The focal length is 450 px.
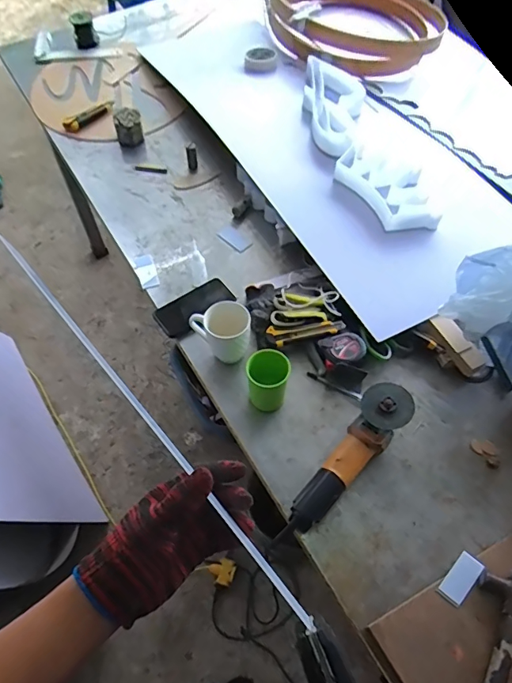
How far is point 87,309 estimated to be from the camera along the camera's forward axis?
1.930 meters

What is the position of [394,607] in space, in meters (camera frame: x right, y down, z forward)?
(0.215, 0.414, 0.629)

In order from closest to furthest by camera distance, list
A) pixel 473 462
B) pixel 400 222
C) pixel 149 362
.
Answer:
pixel 473 462
pixel 400 222
pixel 149 362

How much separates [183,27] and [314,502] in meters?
1.556

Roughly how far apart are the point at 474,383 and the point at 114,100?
1194mm

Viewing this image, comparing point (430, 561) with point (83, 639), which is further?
point (430, 561)

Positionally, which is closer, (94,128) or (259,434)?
(259,434)

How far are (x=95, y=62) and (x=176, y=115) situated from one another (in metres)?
0.357

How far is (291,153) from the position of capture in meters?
1.187

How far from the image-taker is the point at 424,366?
903mm

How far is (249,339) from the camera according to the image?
2.948ft

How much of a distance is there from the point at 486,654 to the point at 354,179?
0.975 m

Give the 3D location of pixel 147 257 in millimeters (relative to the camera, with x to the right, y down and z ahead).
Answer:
(-243, -168, 1076)

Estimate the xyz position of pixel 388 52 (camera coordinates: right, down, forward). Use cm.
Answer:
(35.6, -74.0, 142.4)

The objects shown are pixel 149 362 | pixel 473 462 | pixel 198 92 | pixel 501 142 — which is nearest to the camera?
pixel 473 462

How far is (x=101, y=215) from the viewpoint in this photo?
3.832 ft

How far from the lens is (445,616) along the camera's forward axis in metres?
0.615

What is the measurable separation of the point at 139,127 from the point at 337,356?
83.1 centimetres

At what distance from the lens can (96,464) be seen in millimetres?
1554

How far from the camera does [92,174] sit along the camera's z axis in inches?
48.63

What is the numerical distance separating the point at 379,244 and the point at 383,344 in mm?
280

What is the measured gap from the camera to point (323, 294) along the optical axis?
0.941m

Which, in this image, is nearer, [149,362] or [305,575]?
[305,575]
